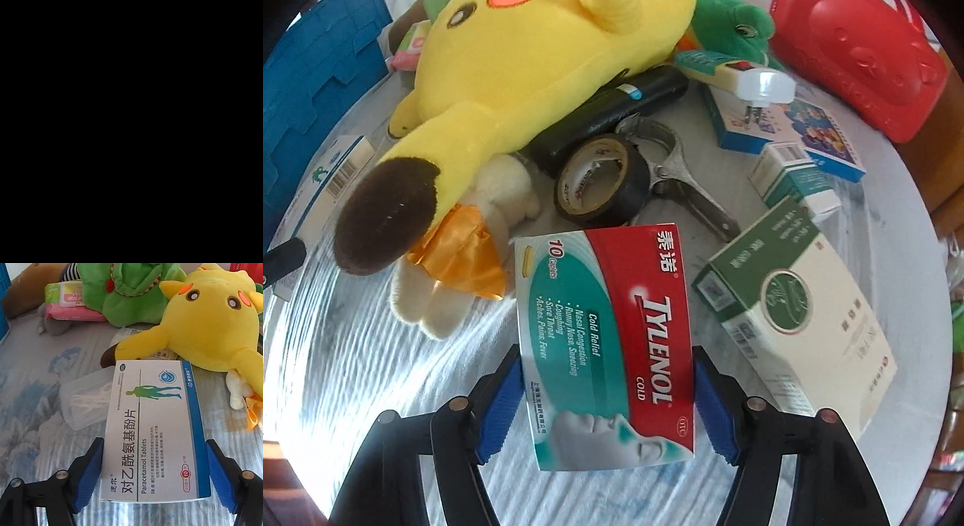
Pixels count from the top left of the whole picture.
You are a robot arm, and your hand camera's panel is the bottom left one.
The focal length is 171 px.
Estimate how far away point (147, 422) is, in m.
0.135
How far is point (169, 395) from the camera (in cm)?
14.8
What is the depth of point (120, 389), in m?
0.150
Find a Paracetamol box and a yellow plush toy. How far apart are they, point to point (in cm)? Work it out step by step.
Paracetamol box: pixel (153, 428), depth ≈ 13.3 cm
Yellow plush toy: pixel (211, 325), depth ≈ 18.3 cm
Difference across the image ≈ 13.0 cm
Depth difference = 18.3 - 13.3 = 5.0 cm
Distance = √(difference across the image² + depth difference²) = √(13.0² + 5.0²) = 13.9 cm
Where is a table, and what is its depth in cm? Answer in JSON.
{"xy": [15, 430], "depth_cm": 20.1}
